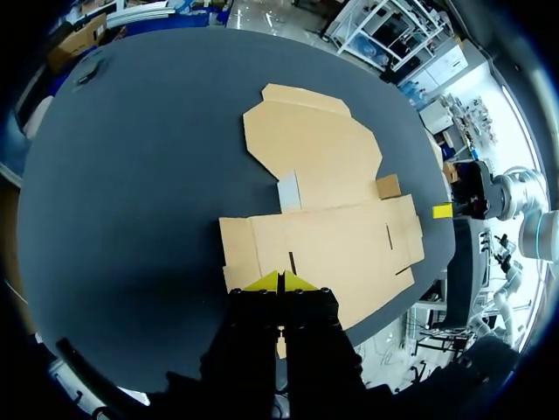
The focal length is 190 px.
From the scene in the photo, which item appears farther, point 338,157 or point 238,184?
point 338,157

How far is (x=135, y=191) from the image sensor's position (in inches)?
6.20

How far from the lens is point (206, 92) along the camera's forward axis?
0.217 m

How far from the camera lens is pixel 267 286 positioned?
3.51 inches

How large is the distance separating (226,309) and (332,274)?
135 mm

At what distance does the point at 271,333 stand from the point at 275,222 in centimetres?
15.1

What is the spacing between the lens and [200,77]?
219mm

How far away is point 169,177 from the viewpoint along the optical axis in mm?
176

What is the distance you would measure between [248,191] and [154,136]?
14.1cm

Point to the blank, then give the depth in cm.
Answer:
[323, 220], 23.3 cm

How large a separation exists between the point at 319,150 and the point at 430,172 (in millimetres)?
445

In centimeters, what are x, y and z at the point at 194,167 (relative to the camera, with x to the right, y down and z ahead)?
(-9.8, -4.3, 19.0)

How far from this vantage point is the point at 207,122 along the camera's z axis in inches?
8.18

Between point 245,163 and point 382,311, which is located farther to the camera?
point 382,311

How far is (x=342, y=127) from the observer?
0.298 metres

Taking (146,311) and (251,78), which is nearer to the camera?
(146,311)

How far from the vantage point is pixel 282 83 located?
0.275 meters

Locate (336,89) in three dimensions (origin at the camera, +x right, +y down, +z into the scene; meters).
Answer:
(0.121, -0.254, 0.334)
